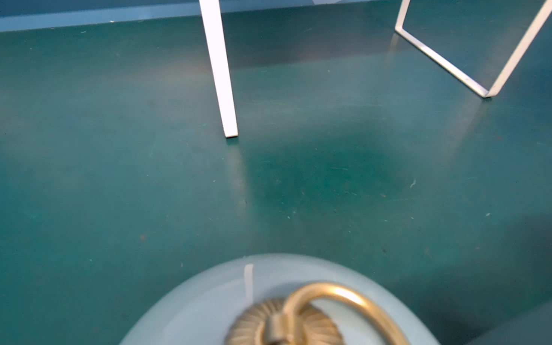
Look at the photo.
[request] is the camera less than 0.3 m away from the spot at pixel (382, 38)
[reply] no
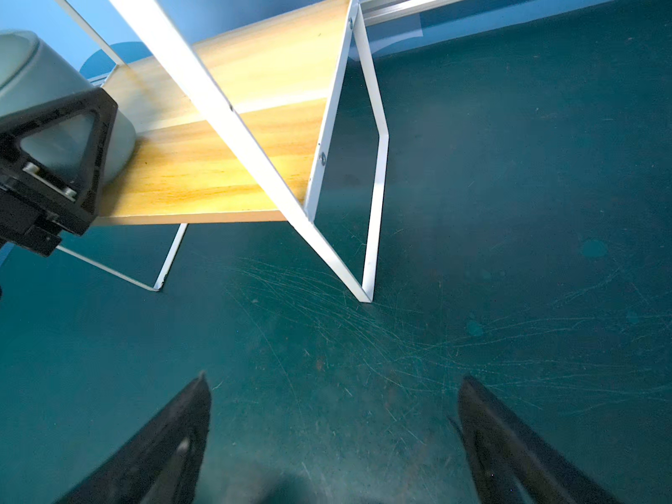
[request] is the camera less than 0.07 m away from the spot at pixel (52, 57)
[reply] no
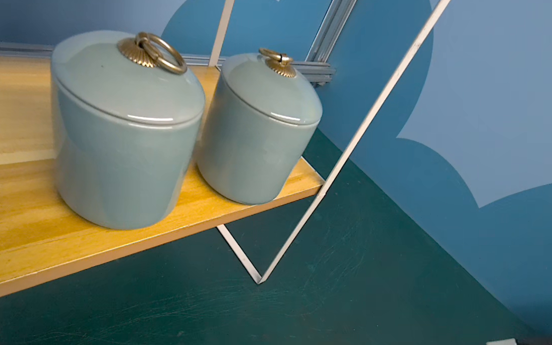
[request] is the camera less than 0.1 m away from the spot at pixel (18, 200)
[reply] no
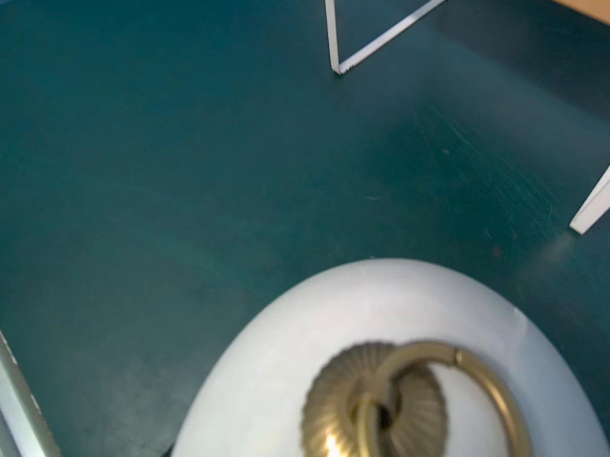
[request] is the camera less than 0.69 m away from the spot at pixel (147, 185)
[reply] yes
